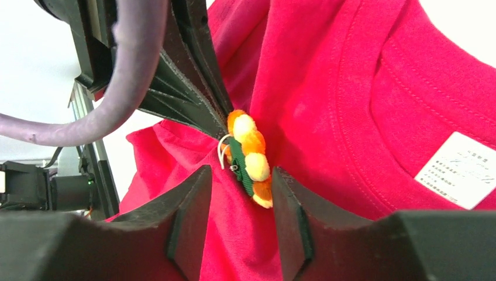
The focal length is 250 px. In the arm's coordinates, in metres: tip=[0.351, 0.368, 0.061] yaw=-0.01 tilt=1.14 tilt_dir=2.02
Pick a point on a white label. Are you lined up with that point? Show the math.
White label: pixel (457, 174)
Going straight down, the gripper lands at: (252, 170)
Error right in the image: about 0.096 m
Error up in the image: about 0.000 m
Image right, in the arm's axes = (cos(yaw), sin(yaw)) = (cos(-0.01), sin(-0.01)) = (1.000, -0.010)
Image up, in the arm's axes = (-sin(yaw), cos(yaw)) = (0.010, 1.000)
Move = error right * image right + error up * image up = 0.096 * (1.000, -0.010) + 0.000 * (0.010, 1.000) = (0.096, -0.001) m
New position = tip + move = (0.351, 0.368) + (0.096, -0.001) = (0.447, 0.367) m
Distance to move = sqrt(0.096^2 + (-0.001)^2) = 0.096 m
Lined up (within 0.02 m)? 0.096 >= 0.02, so no
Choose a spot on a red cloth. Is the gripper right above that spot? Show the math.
Red cloth: pixel (357, 87)
Going straight down, the gripper lands at: (252, 170)
Error right in the image: about 0.054 m
Error up in the image: about 0.048 m
Image right, in the arm's axes = (cos(yaw), sin(yaw)) = (cos(-0.01), sin(-0.01)) = (1.000, -0.010)
Image up, in the arm's axes = (-sin(yaw), cos(yaw)) = (0.010, 1.000)
Move = error right * image right + error up * image up = 0.054 * (1.000, -0.010) + 0.048 * (0.010, 1.000) = (0.054, 0.047) m
New position = tip + move = (0.351, 0.368) + (0.054, 0.047) = (0.405, 0.415) m
Distance to move = sqrt(0.054^2 + 0.047^2) = 0.072 m
Lined up (within 0.02 m)? 0.072 >= 0.02, so no
